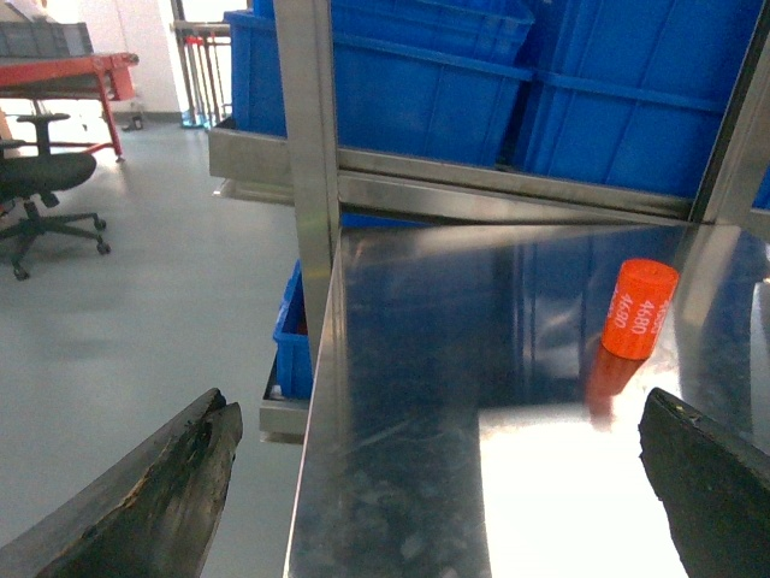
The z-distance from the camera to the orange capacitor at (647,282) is 40.8 cm.
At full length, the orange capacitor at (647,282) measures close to 9.2 cm.
